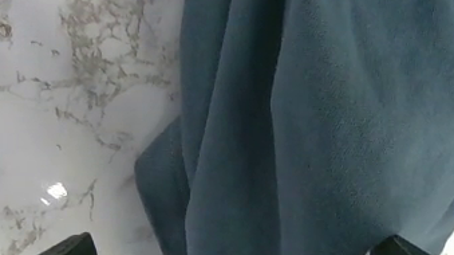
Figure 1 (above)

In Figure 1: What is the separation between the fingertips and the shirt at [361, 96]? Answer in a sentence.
The gap between the jaw tips and the shirt at [361, 96] is about 5.5 cm.
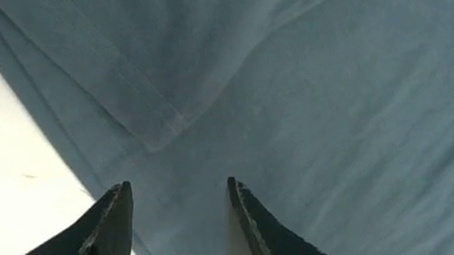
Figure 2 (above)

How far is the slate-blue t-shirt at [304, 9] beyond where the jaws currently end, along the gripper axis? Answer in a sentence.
The gripper's remaining advance to be level with the slate-blue t-shirt at [304, 9] is 9.7 cm.
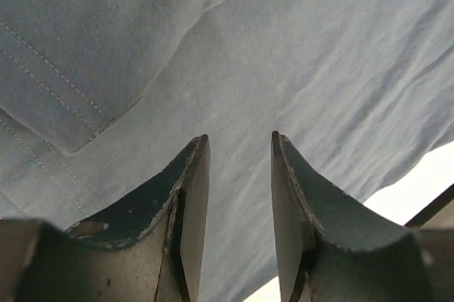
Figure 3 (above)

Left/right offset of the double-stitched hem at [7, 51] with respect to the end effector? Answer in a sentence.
The off-center distance of the double-stitched hem at [7, 51] from the gripper centerline is 7.1 cm to the left.
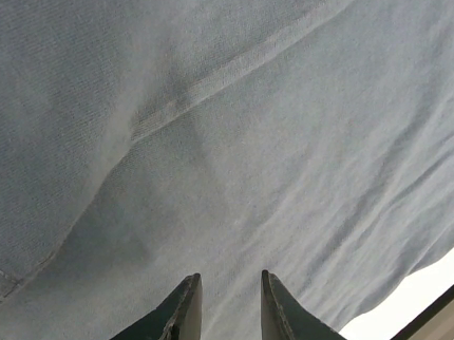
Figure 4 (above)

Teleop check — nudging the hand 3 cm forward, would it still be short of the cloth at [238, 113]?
Yes.
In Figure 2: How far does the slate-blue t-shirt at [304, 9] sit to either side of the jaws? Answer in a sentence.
The horizontal offset in the image from the tool tip to the slate-blue t-shirt at [304, 9] is 5.4 cm to the right.
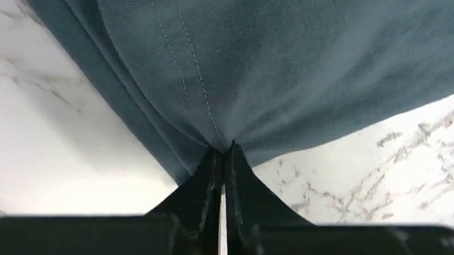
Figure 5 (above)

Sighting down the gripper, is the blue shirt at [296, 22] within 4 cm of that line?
No.
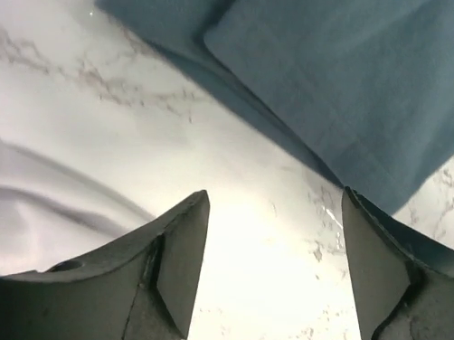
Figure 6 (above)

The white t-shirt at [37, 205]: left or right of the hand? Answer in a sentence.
To reach the white t-shirt at [37, 205], the hand has to go left.
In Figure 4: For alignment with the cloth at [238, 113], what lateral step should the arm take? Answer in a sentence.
Compared with the fingertips, the cloth at [238, 113] sits off to the side by 0.4 cm to the right.
